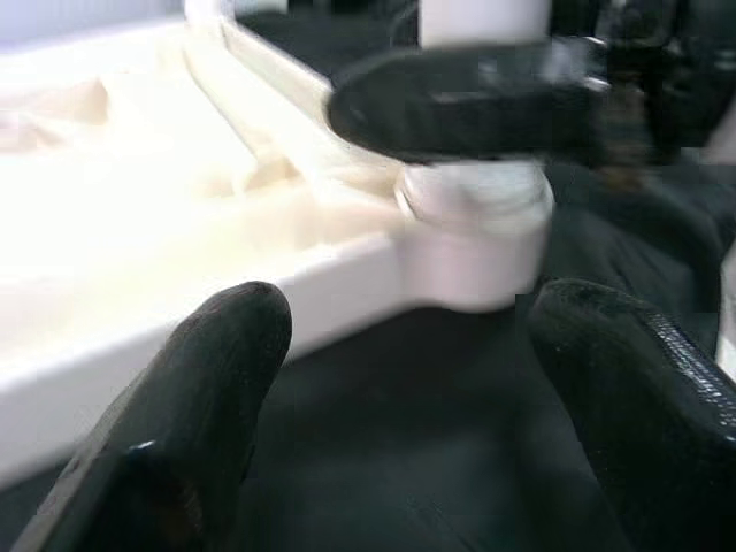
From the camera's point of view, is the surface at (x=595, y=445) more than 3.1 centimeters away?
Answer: yes
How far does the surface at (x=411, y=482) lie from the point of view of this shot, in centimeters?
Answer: approximately 14.0 centimeters
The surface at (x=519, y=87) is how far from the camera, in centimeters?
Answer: approximately 8.7 centimeters
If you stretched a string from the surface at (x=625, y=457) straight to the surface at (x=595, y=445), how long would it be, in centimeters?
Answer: approximately 0.9 centimeters
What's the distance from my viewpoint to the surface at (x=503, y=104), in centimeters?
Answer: approximately 8.9 centimeters
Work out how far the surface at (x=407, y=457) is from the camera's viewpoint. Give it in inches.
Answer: approximately 5.7 inches
